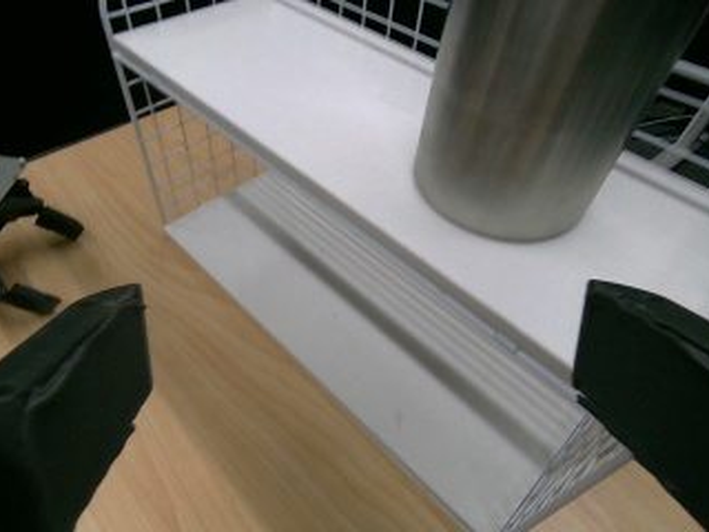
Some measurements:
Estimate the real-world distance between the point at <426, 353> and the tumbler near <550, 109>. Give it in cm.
Approximately 25 centimeters.

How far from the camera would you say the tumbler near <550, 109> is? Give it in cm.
Close to 19 centimeters.

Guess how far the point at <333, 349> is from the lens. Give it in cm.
Approximately 40 centimeters.

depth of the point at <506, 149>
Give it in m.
Somewhere near 0.20 meters.

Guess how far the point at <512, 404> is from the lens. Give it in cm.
Maybe 38 centimeters.

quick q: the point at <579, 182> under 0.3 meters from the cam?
yep

